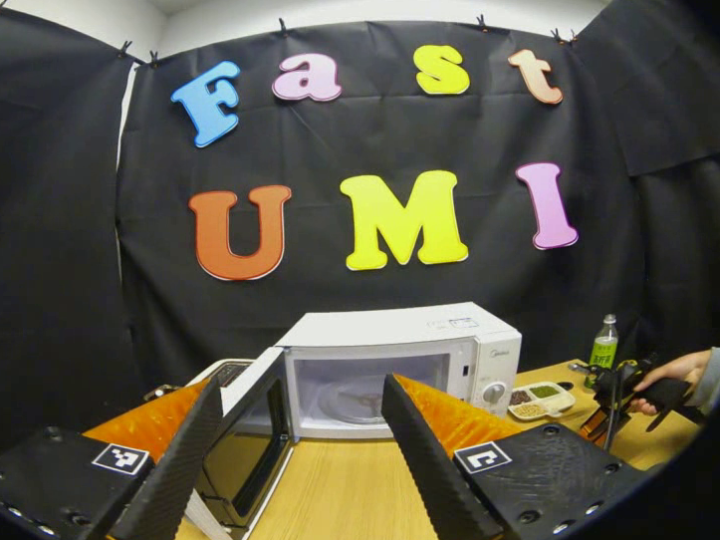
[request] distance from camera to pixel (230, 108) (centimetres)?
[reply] Pixel (230, 108) sits about 84.0 centimetres away.
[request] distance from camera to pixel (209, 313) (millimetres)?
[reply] It's 831 millimetres away.
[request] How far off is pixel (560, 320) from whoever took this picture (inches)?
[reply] The camera is 32.6 inches from pixel (560, 320).
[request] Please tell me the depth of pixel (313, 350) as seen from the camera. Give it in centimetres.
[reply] It's about 48.0 centimetres away.
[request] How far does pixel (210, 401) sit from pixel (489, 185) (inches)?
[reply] 36.2 inches or so.
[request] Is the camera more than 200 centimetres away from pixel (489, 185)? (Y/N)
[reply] N.
